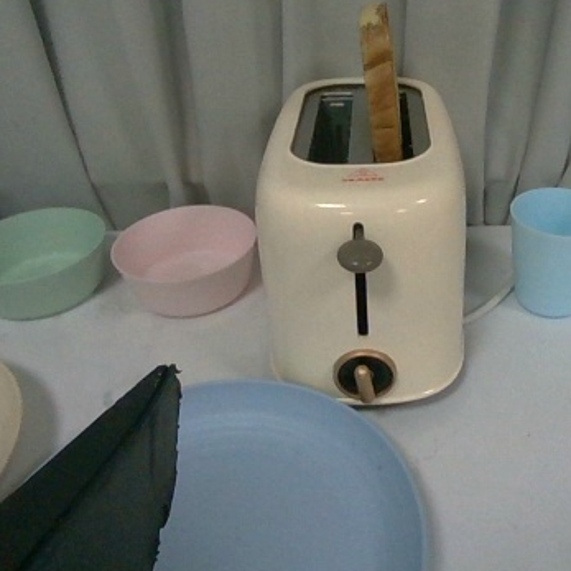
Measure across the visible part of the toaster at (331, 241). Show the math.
Physical size ≈ 12.2 cm
Edge pixels: (259, 241), (464, 241)
Size in pixels = 464 - 259 = 205 px
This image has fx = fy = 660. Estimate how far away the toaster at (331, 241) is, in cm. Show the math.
Distance = focal length · physical size / size in pixels = 660 · 12.2 / 205 = 39.3 cm
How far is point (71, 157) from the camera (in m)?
0.576
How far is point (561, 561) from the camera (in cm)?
34.7
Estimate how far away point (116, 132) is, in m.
0.564
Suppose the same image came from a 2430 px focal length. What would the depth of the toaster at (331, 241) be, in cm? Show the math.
Distance = focal length · physical size / size in pixels = 2430 · 12.2 / 205 = 144.6 cm
